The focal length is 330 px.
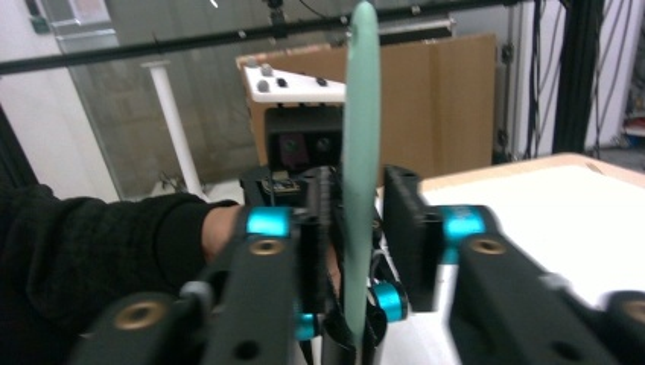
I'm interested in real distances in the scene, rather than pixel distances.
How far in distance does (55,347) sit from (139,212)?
170 millimetres

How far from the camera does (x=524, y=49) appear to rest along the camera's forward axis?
1771 mm

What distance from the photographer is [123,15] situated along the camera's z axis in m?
2.411

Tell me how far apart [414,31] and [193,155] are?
6.294 feet

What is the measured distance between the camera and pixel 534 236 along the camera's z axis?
411mm

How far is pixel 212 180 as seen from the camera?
110.64 inches

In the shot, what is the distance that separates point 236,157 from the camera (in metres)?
2.805

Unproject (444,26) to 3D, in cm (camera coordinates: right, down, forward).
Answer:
(75.6, -96.3, 203.8)

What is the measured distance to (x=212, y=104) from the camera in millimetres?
2644

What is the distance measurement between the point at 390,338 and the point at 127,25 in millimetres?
2923

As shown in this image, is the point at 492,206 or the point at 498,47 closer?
the point at 492,206

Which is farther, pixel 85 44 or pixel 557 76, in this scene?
pixel 85 44

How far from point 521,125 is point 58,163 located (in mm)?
3182

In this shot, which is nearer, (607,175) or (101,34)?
(607,175)

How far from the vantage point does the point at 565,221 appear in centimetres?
43.1

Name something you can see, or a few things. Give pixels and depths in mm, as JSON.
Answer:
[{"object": "green blade", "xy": [361, 114], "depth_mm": 89}]

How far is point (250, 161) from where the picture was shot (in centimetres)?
283.9

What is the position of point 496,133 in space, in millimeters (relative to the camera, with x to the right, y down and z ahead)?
(1102, -309, 2088)
